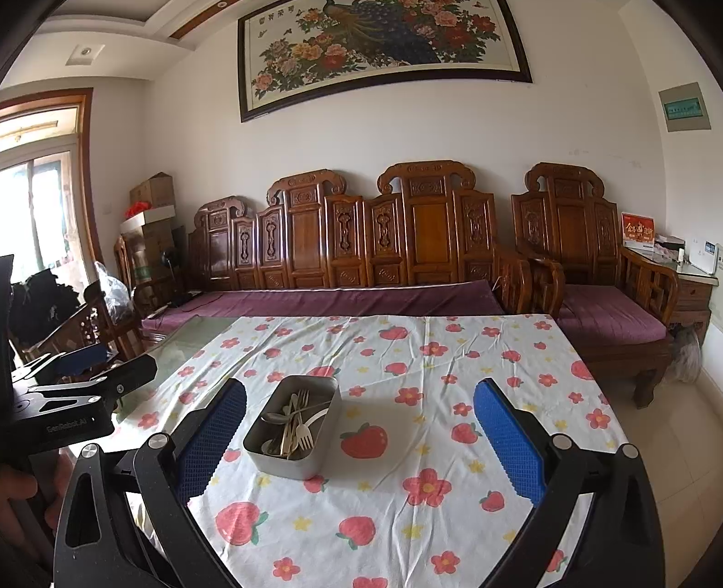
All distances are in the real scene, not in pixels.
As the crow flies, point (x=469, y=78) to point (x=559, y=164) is 0.68 metres.
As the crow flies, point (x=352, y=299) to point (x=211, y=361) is 0.77 metres.
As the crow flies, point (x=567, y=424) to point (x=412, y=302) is 0.91 metres.
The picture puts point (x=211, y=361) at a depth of 0.73 metres.
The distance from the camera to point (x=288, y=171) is 1.60 metres.
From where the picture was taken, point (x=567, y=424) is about 0.37 metres away.
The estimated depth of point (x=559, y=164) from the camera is 1.15 metres.
